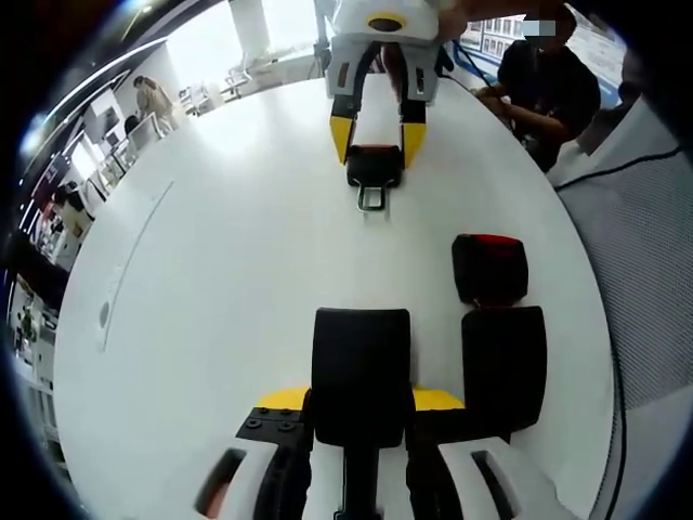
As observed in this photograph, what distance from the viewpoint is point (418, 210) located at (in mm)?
187

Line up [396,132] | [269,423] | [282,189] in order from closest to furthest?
[269,423], [282,189], [396,132]

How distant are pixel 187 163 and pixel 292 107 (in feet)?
0.721

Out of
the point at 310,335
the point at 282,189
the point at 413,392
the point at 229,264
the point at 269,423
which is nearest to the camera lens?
the point at 269,423

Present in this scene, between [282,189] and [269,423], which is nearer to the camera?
[269,423]

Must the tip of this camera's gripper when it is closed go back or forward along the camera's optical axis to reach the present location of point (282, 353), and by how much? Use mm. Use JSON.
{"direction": "forward", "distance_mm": 24}

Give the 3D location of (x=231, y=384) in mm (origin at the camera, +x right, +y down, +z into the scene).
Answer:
(-87, 74, 129)

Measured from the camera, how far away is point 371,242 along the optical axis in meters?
0.174

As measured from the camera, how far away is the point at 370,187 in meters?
0.196

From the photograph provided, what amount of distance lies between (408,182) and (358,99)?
94mm

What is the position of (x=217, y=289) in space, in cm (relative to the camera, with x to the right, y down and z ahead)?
(-11.6, 1.0, 16.5)

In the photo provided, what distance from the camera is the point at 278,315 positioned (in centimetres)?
15.2

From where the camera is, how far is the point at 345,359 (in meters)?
0.100

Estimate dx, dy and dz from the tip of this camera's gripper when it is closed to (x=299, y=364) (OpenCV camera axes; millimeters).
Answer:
(-40, -3, 21)

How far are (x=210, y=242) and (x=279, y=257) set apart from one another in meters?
0.086

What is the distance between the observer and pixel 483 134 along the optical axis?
0.826ft

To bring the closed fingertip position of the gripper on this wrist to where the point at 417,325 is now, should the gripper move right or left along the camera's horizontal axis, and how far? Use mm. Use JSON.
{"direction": "right", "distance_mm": 35}

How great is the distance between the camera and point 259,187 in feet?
0.716

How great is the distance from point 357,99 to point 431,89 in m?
0.067

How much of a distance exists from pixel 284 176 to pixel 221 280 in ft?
0.424

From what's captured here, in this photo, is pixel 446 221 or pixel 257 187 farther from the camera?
pixel 257 187

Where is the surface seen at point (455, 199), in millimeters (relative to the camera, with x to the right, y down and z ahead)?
(91, -72, 191)

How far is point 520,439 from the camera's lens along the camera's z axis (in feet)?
0.319

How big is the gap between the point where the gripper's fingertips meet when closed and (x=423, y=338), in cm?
4.9

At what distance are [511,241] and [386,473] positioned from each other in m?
0.169

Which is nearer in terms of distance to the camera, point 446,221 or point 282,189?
point 446,221

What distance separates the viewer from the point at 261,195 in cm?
21.2
